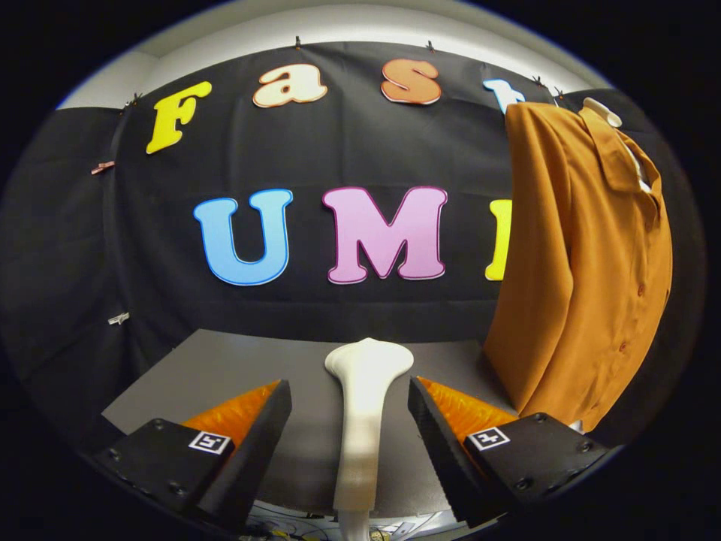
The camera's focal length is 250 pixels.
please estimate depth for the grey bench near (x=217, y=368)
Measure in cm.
The grey bench near (x=217, y=368) sits about 30.4 cm away.
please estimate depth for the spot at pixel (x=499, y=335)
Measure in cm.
The spot at pixel (x=499, y=335) sits about 27.6 cm away.
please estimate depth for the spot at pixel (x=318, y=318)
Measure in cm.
The spot at pixel (x=318, y=318) sits about 76.7 cm away.
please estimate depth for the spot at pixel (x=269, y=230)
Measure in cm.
The spot at pixel (x=269, y=230) sits about 68.2 cm away.
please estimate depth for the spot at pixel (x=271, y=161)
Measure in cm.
The spot at pixel (x=271, y=161) sits about 62.3 cm away.
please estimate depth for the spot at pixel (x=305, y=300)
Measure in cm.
The spot at pixel (x=305, y=300) sits about 74.7 cm away.
